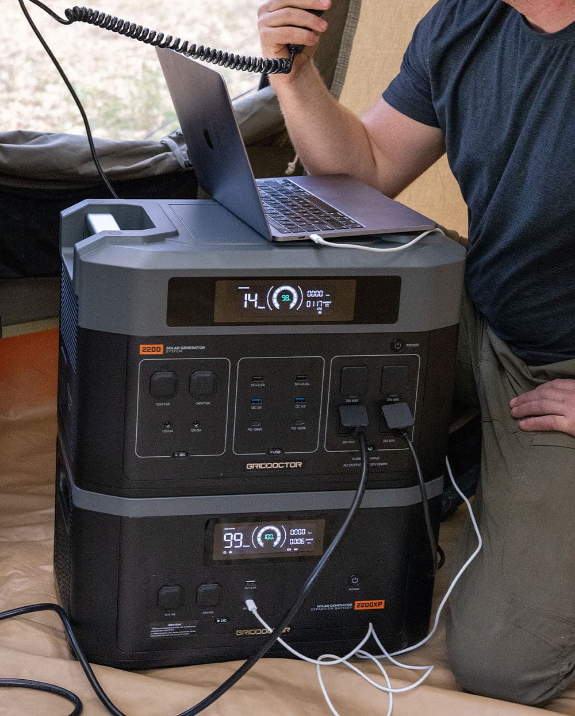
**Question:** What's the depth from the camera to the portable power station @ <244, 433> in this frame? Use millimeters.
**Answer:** Approx. 1369 mm

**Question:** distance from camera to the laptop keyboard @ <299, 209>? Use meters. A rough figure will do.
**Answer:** Approx. 1.46 m

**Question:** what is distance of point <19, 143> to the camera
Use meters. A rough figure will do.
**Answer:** Approx. 1.75 m

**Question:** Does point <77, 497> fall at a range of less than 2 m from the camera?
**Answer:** Yes

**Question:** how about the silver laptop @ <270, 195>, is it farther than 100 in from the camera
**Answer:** No

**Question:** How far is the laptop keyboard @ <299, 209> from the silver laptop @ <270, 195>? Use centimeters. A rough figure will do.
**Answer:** Approx. 9 cm

